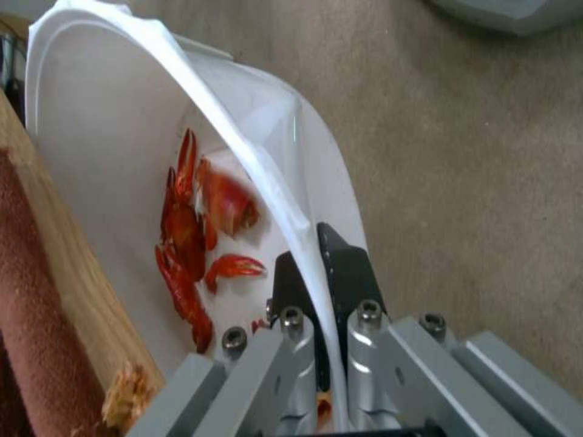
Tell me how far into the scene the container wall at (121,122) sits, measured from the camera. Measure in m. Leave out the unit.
0.199
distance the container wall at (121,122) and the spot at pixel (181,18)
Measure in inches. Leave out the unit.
47.3
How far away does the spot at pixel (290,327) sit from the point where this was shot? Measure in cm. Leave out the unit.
9.8
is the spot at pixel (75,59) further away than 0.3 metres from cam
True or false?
False
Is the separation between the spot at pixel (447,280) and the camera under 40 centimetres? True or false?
False
